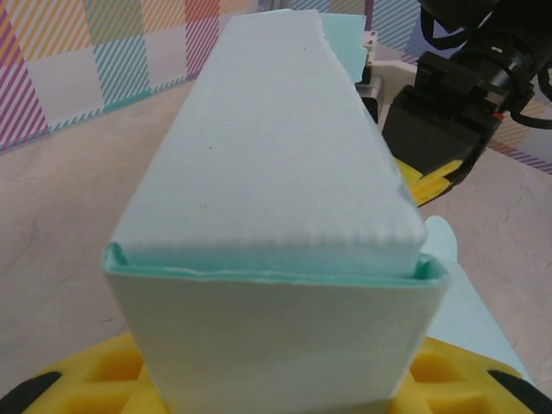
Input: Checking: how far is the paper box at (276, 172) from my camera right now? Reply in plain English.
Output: The paper box at (276, 172) appears at a camera distance of 2.1 in.
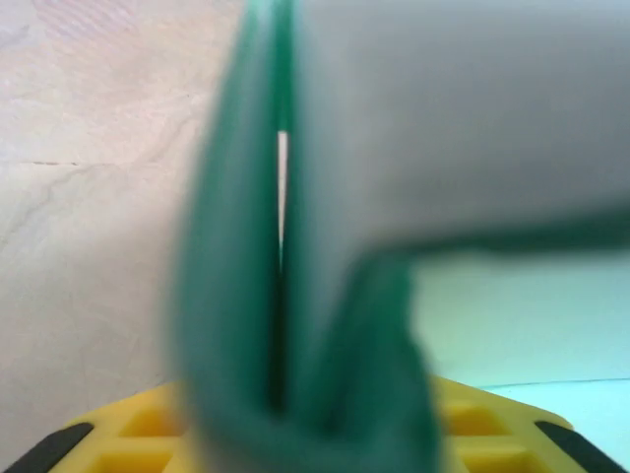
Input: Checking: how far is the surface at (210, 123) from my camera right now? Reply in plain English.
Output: The surface at (210, 123) appears at a camera distance of 7.3 in.
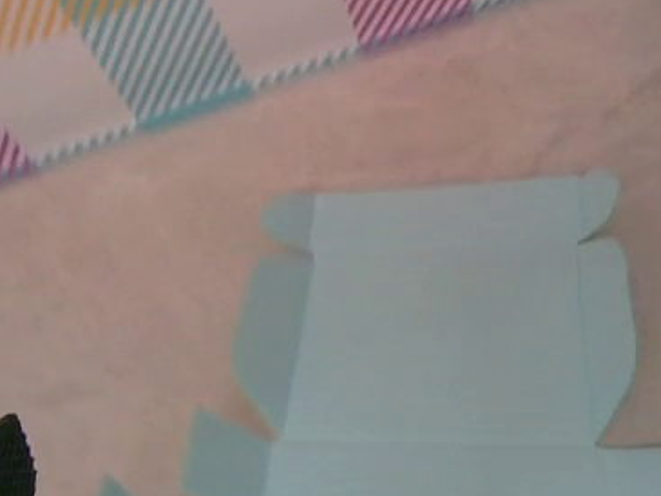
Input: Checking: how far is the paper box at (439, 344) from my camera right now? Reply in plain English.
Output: The paper box at (439, 344) appears at a camera distance of 13.7 in.
